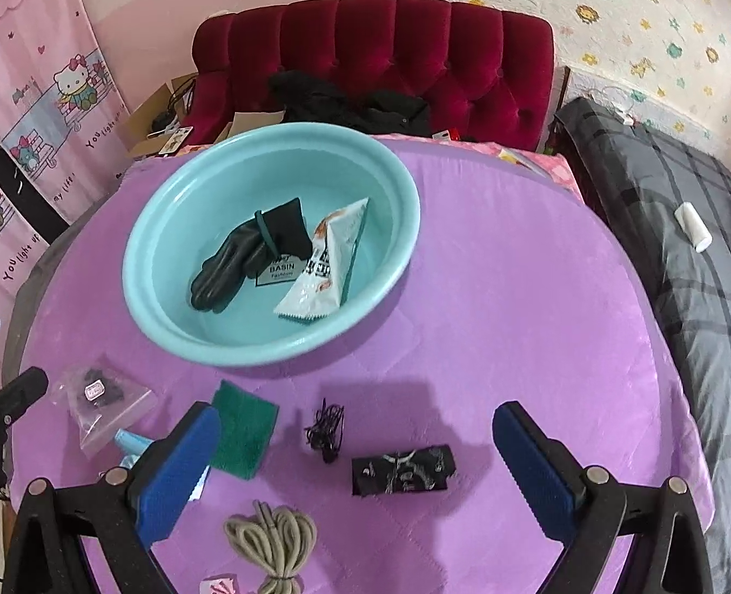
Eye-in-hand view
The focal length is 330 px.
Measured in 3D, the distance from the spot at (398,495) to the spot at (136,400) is 275 mm.
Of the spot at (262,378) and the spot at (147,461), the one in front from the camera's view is the spot at (147,461).
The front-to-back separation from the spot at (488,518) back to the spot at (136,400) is 66 mm.
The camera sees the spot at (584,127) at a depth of 883 mm.
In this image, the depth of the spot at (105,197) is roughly 432 mm.
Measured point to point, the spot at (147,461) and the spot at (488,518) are 251 mm apart.
